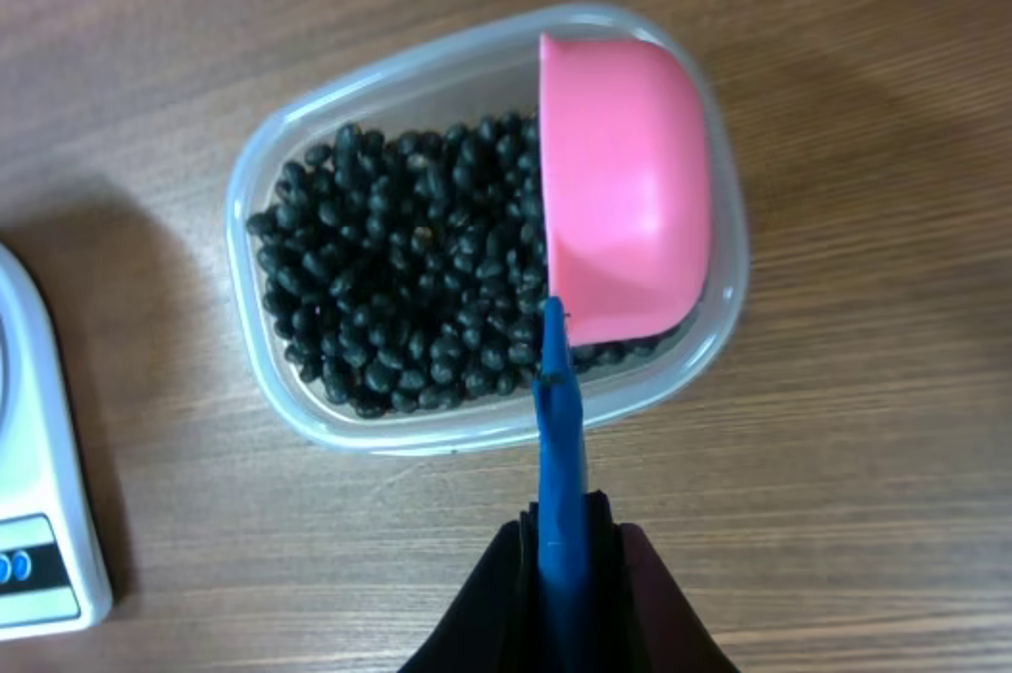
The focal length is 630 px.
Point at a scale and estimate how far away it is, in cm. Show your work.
Position in the image: (35, 585)
Edges: (38, 297), (38, 635)
Span in the image = 635 - 297 = 338 px
Physical span ~ 16.9 cm
Distance = focal length * physical span / span in the image = 630 * 16.9 / 338 = 31.5 cm
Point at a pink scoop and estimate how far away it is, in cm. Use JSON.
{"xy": [622, 114], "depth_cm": 13.6}
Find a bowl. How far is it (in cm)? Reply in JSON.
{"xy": [462, 77], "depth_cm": 19.0}
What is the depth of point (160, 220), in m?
0.303
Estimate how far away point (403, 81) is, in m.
0.190
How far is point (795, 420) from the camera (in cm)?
23.1
